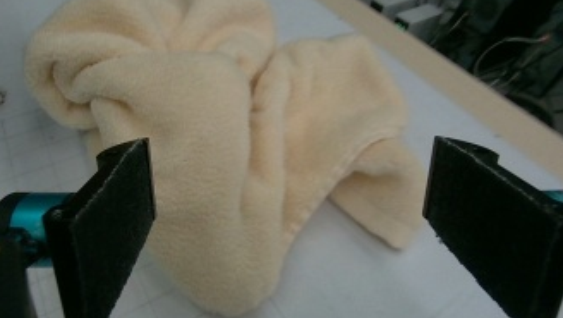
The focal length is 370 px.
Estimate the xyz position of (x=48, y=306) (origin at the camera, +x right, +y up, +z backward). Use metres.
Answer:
(-0.118, -0.075, -0.182)

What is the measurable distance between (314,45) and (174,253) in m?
0.16

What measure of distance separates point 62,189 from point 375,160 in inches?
7.55

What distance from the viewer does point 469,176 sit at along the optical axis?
0.292 ft

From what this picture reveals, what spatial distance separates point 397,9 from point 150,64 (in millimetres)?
1521

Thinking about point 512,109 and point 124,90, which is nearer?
point 124,90

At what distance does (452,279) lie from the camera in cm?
22.3

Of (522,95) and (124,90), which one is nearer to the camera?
(124,90)

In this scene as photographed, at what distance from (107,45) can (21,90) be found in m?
0.14

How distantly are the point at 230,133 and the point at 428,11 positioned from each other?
1.55 metres

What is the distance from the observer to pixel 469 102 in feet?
1.11

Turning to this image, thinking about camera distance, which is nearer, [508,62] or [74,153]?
[74,153]

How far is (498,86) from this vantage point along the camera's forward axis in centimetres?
143.6

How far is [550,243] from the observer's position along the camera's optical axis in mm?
68

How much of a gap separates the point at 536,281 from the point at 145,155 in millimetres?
86

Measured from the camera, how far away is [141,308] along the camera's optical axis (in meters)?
0.19

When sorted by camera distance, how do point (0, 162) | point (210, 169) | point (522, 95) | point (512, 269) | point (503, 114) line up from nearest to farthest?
point (512, 269) → point (210, 169) → point (0, 162) → point (503, 114) → point (522, 95)

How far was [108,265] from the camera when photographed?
7.3cm

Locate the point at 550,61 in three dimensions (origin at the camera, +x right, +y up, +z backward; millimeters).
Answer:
(933, 343, -1366)

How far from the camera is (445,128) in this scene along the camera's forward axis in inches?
12.15

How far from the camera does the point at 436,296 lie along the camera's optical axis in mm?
215

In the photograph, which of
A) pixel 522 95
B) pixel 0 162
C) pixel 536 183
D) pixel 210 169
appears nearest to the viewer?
pixel 210 169

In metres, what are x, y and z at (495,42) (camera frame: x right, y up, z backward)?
(0.769, 0.424, -1.397)
